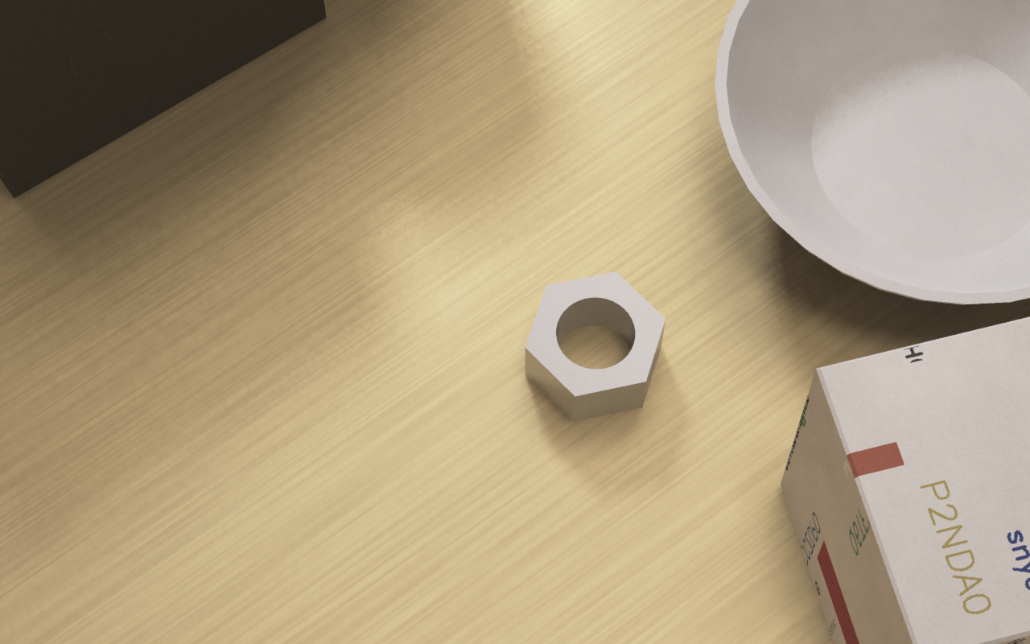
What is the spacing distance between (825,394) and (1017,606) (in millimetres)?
63

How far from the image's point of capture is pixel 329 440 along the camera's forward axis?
1.809ft

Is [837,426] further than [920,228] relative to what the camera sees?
No

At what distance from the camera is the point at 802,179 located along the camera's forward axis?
576mm

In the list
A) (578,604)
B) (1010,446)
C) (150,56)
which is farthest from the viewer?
(150,56)

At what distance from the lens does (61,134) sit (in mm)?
571

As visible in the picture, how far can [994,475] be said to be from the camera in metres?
0.468

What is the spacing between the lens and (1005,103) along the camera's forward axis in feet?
1.936

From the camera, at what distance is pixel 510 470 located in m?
0.548

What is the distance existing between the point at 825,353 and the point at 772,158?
0.054 m

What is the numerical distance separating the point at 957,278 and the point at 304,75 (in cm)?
18.9

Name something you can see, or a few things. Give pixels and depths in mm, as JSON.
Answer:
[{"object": "nut", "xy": [601, 310], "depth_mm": 557}]

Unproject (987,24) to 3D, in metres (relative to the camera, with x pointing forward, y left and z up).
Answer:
(0.595, -0.132, 0.083)

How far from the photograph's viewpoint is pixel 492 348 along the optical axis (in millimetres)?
563

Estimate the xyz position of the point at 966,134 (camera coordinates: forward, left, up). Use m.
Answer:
(0.586, -0.124, 0.052)

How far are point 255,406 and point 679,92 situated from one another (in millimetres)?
148

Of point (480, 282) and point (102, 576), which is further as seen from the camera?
point (480, 282)

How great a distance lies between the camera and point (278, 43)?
0.602 metres
